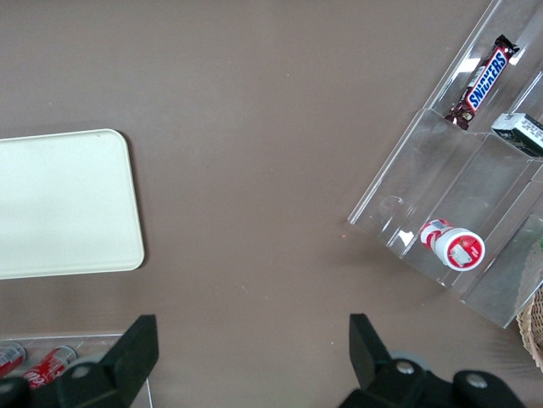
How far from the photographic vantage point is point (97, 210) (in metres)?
0.62

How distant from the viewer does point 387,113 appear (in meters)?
0.56

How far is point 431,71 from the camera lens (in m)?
0.55

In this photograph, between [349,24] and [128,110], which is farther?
[128,110]

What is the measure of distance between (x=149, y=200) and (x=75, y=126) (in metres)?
0.18

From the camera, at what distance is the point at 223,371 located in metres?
0.67

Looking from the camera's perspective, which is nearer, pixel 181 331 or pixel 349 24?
pixel 349 24

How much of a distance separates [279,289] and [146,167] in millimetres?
330

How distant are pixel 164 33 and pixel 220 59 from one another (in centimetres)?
10.3

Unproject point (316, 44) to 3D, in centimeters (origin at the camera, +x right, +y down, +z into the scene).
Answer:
(6.6, -25.7, 55.3)

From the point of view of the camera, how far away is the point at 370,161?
0.58 metres

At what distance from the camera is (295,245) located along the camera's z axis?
613 millimetres

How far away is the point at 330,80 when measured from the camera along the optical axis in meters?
0.56

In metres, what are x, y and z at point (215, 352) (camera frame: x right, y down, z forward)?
(-0.120, 0.294, 0.659)

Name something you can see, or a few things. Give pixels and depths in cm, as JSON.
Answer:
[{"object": "cream tray", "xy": [59, 205], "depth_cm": 62.5}]

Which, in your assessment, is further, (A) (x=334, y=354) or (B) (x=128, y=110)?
(A) (x=334, y=354)

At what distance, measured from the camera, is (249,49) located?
560mm

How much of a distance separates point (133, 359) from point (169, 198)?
514 mm
